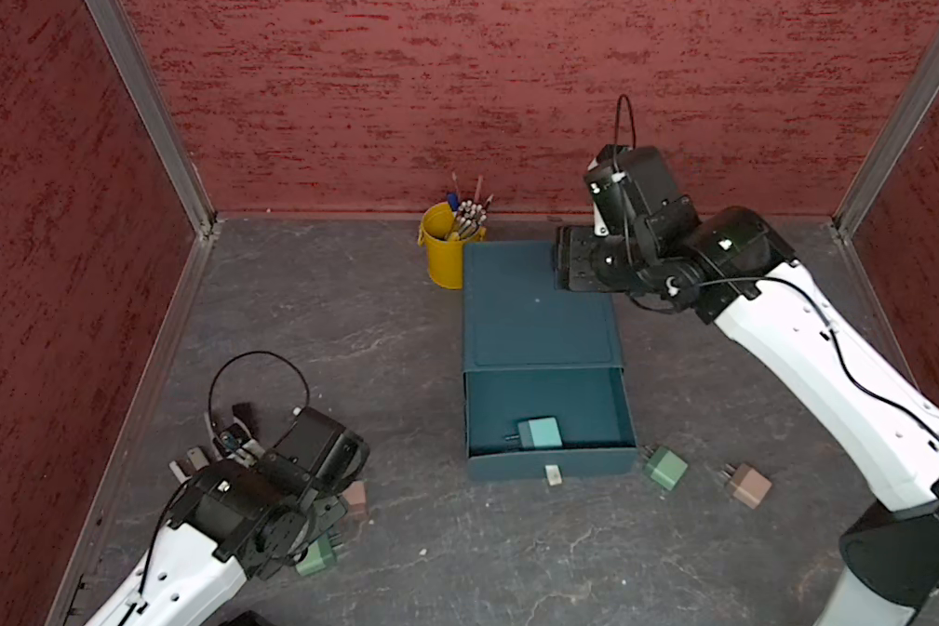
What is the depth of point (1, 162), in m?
0.763
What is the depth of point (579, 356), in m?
0.780
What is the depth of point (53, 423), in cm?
85.6
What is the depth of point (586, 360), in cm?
77.4
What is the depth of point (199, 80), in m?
1.051
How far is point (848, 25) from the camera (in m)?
0.983
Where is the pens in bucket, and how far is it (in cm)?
(472, 215), 100.4 cm
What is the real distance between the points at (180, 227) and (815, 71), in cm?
109.8
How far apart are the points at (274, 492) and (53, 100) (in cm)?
63.8
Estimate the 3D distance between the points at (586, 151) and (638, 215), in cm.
63.1
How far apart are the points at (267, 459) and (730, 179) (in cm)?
93.6
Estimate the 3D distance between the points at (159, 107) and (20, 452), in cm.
54.8
